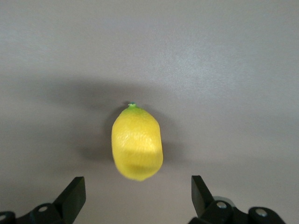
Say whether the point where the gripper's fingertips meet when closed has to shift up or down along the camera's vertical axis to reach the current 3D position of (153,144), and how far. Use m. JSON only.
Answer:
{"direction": "up", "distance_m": 0.027}

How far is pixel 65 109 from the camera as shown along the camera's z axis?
229mm

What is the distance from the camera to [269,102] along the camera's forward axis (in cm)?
22.5

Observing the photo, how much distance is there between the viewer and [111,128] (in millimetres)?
233

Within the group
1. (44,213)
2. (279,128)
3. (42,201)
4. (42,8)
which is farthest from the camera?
(42,201)

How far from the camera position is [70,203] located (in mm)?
122

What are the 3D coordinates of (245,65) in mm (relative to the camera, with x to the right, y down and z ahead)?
(115, -57, 218)

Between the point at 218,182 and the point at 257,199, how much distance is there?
61mm

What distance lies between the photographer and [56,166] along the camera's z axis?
0.24 meters

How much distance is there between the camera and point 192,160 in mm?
239

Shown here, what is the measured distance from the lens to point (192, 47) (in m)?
0.21

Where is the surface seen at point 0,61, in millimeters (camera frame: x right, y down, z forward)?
(-185, -63, 220)

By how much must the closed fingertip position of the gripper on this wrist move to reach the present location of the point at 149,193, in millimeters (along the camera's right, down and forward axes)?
(10, 51, 84)

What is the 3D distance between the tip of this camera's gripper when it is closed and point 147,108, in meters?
0.09

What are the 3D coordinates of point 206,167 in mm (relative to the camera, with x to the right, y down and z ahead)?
(75, 73, 240)

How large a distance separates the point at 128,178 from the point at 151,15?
0.686 ft

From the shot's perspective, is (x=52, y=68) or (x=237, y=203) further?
(x=237, y=203)

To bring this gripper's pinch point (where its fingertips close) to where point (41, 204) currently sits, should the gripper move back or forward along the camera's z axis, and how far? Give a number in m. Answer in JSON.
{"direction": "back", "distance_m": 0.060}

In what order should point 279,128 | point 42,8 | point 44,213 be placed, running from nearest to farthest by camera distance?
1. point 44,213
2. point 42,8
3. point 279,128

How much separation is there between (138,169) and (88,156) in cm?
8.9

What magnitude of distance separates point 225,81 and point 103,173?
7.80 inches

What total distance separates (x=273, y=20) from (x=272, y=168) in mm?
187

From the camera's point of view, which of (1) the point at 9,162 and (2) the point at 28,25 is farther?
(1) the point at 9,162

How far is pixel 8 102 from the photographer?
0.750 ft

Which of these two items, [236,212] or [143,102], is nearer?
[236,212]

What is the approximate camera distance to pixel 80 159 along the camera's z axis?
0.24m

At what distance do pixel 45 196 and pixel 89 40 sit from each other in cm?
22.0
